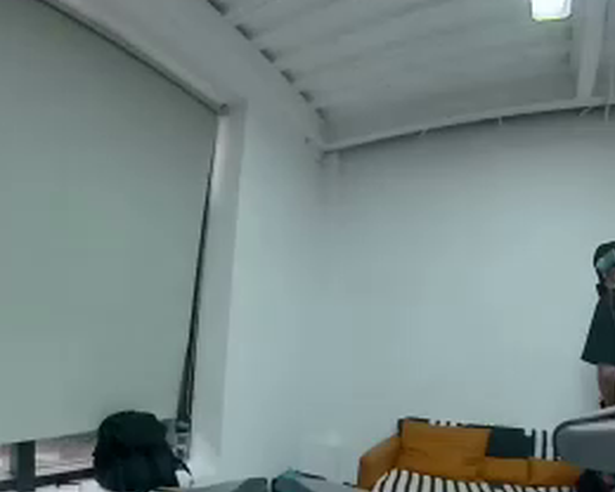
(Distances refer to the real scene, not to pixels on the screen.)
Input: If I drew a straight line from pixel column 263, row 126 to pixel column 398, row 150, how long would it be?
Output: ~109 centimeters
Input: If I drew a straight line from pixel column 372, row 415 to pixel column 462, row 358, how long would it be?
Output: ~72 centimeters
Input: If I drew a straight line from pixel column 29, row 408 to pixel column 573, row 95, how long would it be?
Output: ~345 centimeters
